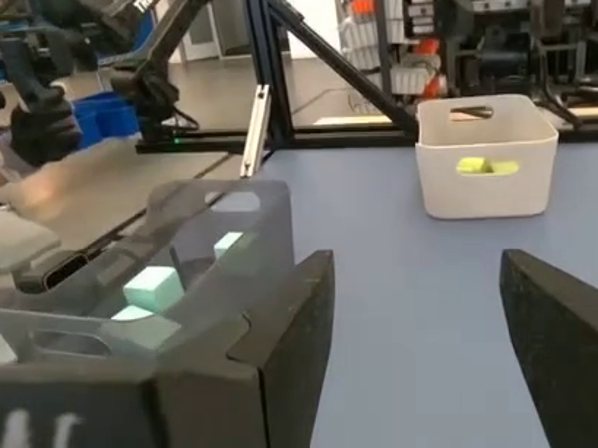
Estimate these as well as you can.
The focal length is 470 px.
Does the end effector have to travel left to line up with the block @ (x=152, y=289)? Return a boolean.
true
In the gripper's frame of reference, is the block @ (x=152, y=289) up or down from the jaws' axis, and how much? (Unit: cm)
down by 13.6 centimetres
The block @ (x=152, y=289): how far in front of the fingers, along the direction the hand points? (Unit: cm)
20.2 centimetres
